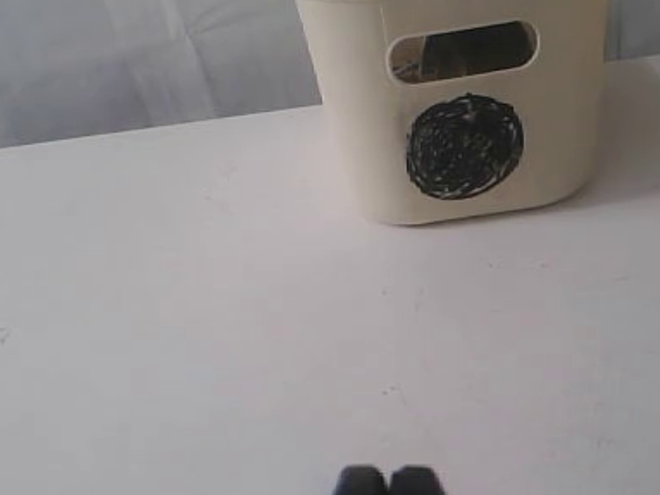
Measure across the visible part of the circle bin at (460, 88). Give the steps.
Actual size ~ 15.9 cm
Edge pixels: (317, 75), (603, 75)
Apparent size = 603 - 317 = 286 px
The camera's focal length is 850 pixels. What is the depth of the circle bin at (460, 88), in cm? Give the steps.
Depth = focal length * actual size / apparent size = 850 * 15.9 / 286 = 47.3 cm
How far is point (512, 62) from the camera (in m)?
0.455
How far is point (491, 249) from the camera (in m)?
0.484
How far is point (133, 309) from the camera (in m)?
0.489
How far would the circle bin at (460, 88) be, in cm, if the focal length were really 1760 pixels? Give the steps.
Depth = focal length * actual size / apparent size = 1760 * 15.9 / 286 = 97.8 cm
